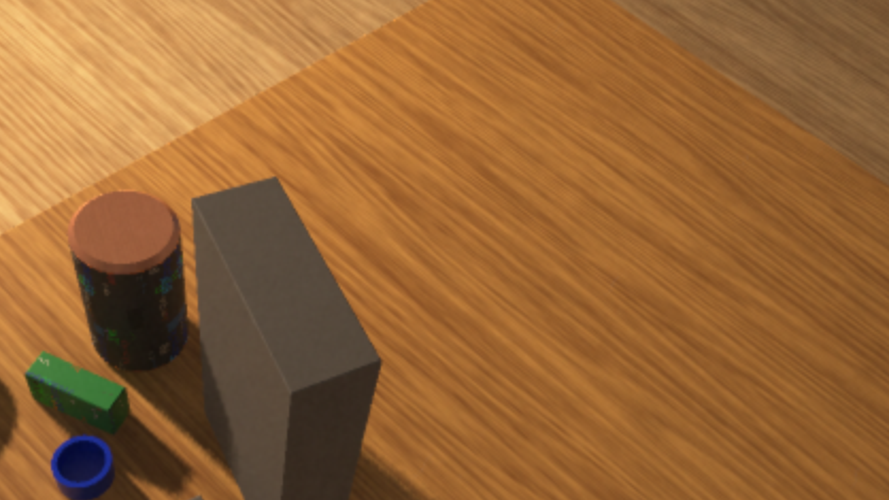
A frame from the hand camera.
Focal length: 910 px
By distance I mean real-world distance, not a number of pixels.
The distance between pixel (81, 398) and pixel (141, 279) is 9 centimetres.
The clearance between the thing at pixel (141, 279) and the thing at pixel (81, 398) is 2 centimetres.
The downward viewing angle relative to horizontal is 50°.
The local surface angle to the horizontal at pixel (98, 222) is 0°.
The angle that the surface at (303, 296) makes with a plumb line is 90°.
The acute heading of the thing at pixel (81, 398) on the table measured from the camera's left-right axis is 21°.
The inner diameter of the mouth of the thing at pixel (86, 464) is 3 centimetres.
